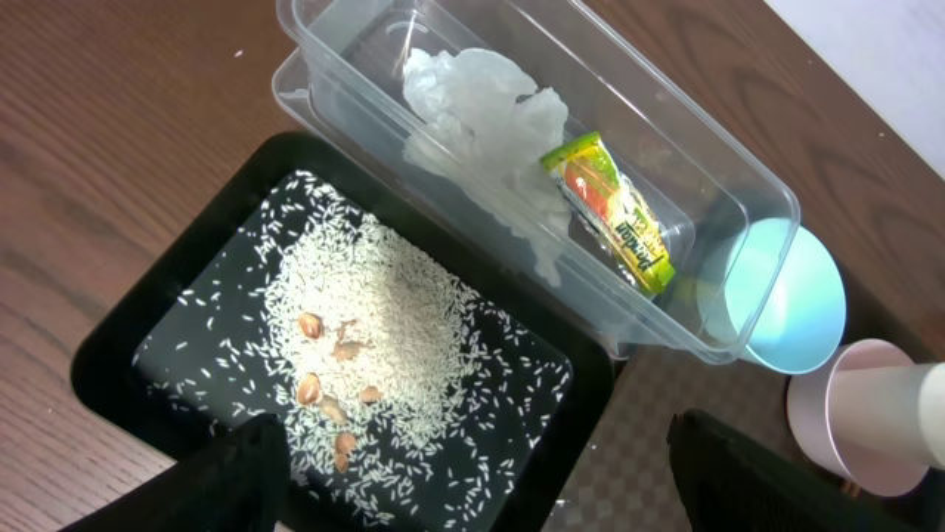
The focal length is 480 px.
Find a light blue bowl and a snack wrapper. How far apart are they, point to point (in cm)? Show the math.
Light blue bowl: pixel (802, 319), depth ~ 39.7 cm
Snack wrapper: pixel (606, 200), depth ~ 36.0 cm
Offset across the image ~ 19.9 cm
Depth offset = 39.7 - 36.0 = 3.7 cm
Straight-line distance = sqrt(offset across the image**2 + depth offset**2) = sqrt(19.9**2 + 3.7**2) = 20.2 cm
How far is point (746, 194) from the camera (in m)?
0.330
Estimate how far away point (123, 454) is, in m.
0.268
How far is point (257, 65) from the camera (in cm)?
32.7
